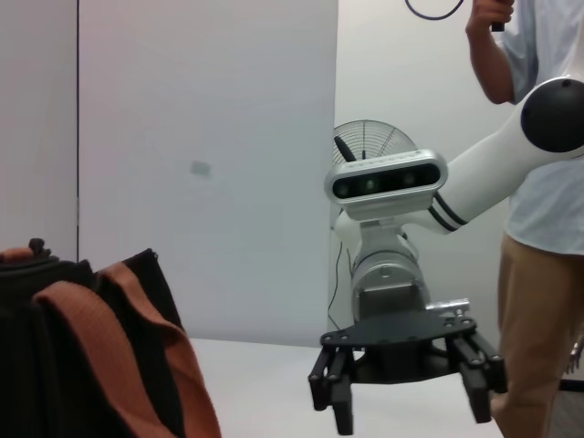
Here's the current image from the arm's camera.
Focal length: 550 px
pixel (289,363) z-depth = 0.756 m
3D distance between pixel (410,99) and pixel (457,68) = 0.232 m
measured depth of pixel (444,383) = 0.684 m
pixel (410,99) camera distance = 2.460 m
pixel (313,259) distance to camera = 0.843 m
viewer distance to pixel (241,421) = 0.590 m
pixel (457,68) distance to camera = 2.423 m
